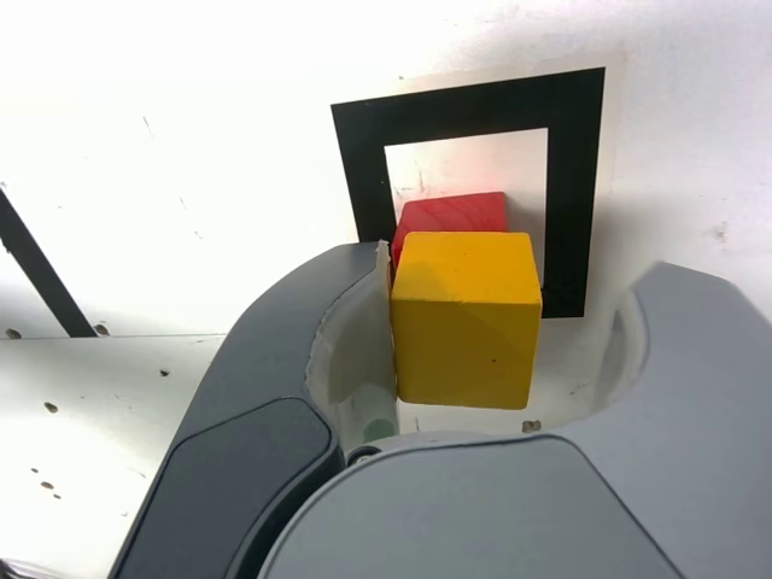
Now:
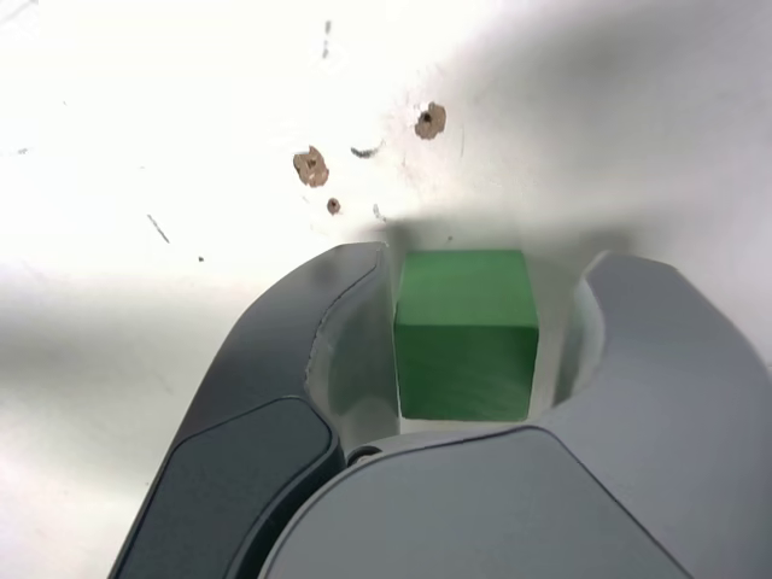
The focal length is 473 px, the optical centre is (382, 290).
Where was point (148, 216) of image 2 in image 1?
[416, 421]
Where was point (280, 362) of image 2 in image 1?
on the gripper
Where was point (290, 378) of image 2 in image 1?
on the gripper
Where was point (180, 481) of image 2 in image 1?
on the gripper
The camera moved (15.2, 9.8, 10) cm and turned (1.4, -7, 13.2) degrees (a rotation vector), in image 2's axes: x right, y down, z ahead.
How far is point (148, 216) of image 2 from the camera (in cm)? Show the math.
In image 1: (416, 421)
Lens distortion: small
With the camera's turn undone = (416, 421) rotated by (-1.4, 7, -13.2) degrees = (506, 418)
Shift in x = 506 - 148 = 358 px
Pixels from centre = 506 - 382 = 124 px
Depth = (focal length × move right - pixels from centre × move ahead) / shift = (473 × 15.2 - 124 × 10) / 358 = (7189.6 - 1240) / 358 = 5949.6 / 358 = 16.6 cm
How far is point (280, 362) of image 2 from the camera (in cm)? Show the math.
In image 1: it moves with the camera, so can't triangulate
Depth by eye ≈ 8.2 cm
